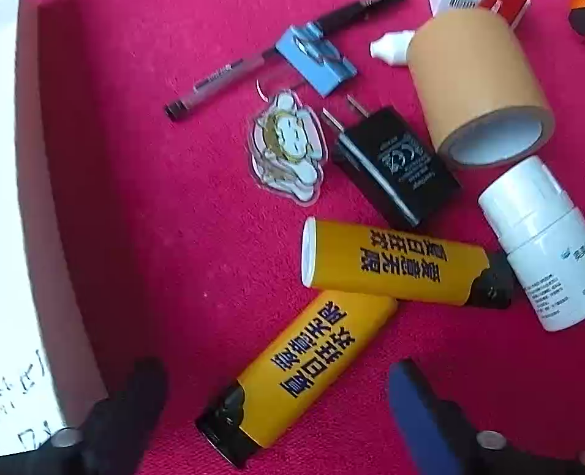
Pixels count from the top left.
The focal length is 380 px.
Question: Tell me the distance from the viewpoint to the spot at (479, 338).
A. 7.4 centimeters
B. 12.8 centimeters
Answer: B. 12.8 centimeters

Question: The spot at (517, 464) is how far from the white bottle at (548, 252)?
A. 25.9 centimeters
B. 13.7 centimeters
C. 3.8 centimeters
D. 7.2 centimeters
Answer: D. 7.2 centimeters

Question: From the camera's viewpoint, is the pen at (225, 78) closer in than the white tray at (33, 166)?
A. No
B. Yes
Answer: A. No

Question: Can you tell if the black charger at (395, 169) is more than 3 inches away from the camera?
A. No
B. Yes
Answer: B. Yes

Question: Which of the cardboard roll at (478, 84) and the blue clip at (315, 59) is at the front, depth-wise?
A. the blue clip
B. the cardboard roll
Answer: B. the cardboard roll

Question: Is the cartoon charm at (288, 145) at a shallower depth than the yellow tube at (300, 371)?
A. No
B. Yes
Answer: A. No

